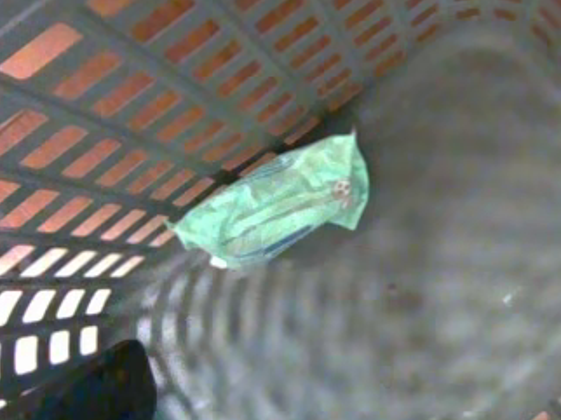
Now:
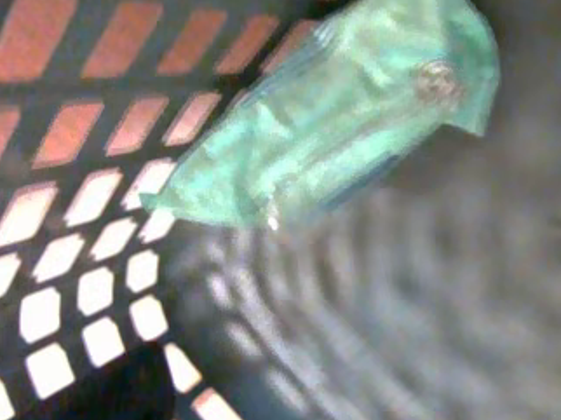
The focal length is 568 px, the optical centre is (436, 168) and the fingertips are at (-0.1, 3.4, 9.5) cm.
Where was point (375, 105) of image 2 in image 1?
[309, 194]
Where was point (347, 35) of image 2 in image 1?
[300, 160]
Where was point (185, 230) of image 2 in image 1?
[135, 277]
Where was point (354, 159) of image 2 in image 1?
[289, 223]
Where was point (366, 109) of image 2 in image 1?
[304, 196]
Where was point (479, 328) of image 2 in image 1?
[334, 357]
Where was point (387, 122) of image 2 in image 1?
[313, 205]
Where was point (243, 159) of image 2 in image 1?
[229, 213]
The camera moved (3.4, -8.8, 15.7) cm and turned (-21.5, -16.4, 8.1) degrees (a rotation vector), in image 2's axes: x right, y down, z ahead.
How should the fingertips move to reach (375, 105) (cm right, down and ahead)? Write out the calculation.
In image 1: (309, 194)
Lens distortion: small
Without the rotation = (309, 194) rotated by (21.5, 16.4, -8.1) degrees = (462, -18)
Shift in y = -18 - 105 = -123 px
Pixels from centre = -18 - 168 = -186 px
Depth = (focal length × move down - pixels from centre × move ahead) / shift = (568 × (-8.8) - (-186) × 15.7) / (-123) = (-4998.4 - (-2920.2)) / (-123) = -2078.2 / (-123) = 16.9 cm
Right of the camera = (x - centre x) × depth / focal length = (375 - 436) × 16.9 / 568 = -1.8 cm
Down from the camera = (y - centre y) × depth / focal length = (105 - 168) × 16.9 / 568 = -1.9 cm
Offset = (right, down, depth) - fingertips = (-1.8, -1.9, 16.9) - (-0.1, 3.4, 9.5) = (-1.7, -5.3, 7.4) cm
Would the fingertips close on that exact spot? no
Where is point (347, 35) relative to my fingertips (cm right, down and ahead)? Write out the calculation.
In image 1: (300, 160)
Lens distortion: small
Without the rotation = (300, 160) rotated by (21.5, 16.4, -8.1) degrees = (447, -53)
Shift in x = 447 - 347 = 100 px
Pixels from centre = 447 - 436 = 11 px
Depth = (focal length × move right - pixels from centre × move ahead) / shift = (568 × 3.4 - 11 × 15.7) / 100 = (1931.2 - 172.7) / 100 = 1758.5 / 100 = 17.6 cm
Right of the camera = (x - centre x) × depth / focal length = (347 - 436) × 17.6 / 568 = -2.8 cm
Down from the camera = (y - centre y) × depth / focal length = (35 - 168) × 17.6 / 568 = -4.1 cm
Offset = (right, down, depth) - fingertips = (-2.8, -4.1, 17.6) - (-0.1, 3.4, 9.5) = (-2.7, -7.5, 8.1) cm
Would the fingertips close on that exact spot? no
